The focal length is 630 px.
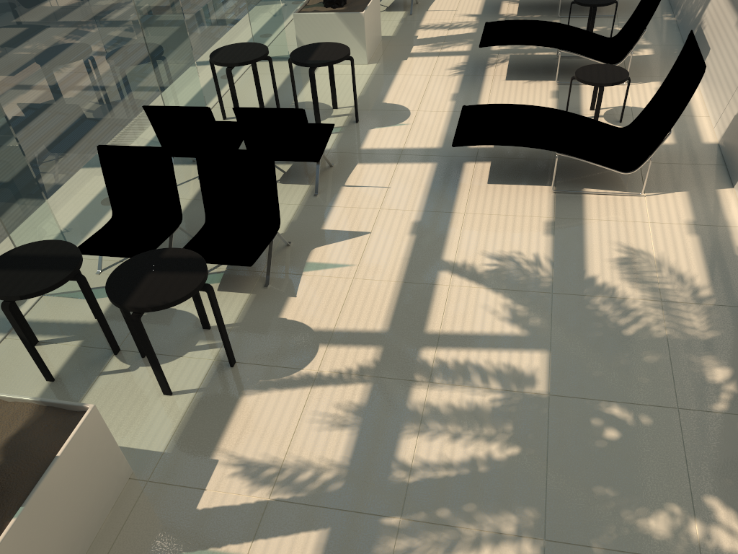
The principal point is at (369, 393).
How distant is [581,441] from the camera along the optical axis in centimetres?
399

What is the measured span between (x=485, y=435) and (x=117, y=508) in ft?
7.75

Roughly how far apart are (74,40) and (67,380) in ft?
10.3

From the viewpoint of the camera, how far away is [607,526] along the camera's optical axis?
3565mm

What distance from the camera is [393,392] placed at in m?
4.40

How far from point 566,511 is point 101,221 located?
5.13 m

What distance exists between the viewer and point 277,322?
5020 millimetres

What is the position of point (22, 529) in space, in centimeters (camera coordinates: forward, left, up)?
(314, 173, -68)

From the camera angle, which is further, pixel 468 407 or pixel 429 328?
pixel 429 328

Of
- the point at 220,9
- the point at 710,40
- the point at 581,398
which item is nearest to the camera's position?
the point at 581,398

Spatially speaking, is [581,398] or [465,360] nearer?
[581,398]

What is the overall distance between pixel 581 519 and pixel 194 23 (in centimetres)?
720

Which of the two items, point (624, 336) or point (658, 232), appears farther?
point (658, 232)

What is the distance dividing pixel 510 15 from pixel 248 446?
8.96m

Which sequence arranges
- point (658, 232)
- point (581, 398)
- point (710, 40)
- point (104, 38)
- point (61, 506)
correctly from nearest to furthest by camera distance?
point (61, 506), point (581, 398), point (658, 232), point (104, 38), point (710, 40)

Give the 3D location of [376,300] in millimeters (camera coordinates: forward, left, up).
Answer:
(5127, -62, 763)

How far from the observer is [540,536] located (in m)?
3.55

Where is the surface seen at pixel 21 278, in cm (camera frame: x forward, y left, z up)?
(433, 239, 79)

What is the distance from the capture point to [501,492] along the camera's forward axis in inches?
148

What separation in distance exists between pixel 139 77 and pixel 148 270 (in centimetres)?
343

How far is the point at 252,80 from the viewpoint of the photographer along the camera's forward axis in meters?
8.68

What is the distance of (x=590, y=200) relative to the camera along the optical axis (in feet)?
19.5

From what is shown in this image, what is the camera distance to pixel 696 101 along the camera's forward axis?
726 centimetres
